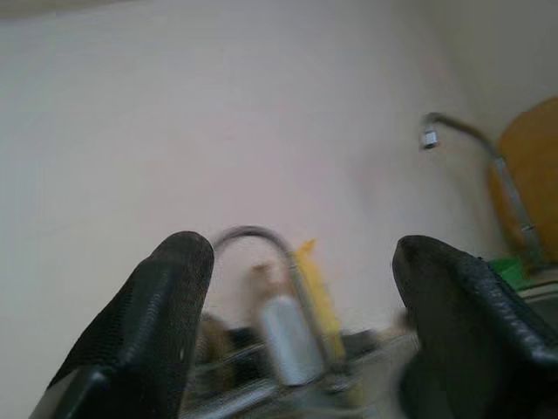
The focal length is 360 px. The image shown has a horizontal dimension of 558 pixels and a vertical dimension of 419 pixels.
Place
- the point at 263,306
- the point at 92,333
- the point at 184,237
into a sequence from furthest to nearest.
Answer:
the point at 263,306
the point at 184,237
the point at 92,333

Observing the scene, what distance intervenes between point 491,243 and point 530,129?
258 mm

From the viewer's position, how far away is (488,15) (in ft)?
2.538

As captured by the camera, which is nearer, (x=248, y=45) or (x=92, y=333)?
(x=92, y=333)

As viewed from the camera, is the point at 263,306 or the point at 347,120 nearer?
the point at 263,306

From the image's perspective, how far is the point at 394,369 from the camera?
0.497 meters

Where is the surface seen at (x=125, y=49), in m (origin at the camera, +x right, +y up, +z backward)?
(-0.331, 0.340, -0.755)

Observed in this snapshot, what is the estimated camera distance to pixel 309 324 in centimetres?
50.8

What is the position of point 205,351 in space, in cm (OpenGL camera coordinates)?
(-10.9, -20.6, -51.2)

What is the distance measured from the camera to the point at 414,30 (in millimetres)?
874

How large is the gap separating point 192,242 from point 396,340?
58.8 centimetres

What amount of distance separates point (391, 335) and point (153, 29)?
79.3 cm

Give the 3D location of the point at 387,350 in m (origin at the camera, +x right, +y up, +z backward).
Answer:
(0.171, -0.228, -0.569)

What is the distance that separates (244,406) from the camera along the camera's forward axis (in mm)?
502

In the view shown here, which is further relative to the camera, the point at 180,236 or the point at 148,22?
the point at 148,22

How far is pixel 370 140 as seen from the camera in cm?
79.2

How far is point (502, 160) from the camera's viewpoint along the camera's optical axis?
0.730 metres

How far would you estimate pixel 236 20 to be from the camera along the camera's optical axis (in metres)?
0.792

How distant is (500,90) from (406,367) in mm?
655

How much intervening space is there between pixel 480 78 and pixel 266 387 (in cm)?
80.4

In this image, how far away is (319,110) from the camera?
78.5 centimetres

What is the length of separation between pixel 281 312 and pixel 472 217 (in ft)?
1.735

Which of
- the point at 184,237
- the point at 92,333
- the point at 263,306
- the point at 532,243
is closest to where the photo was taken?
the point at 92,333
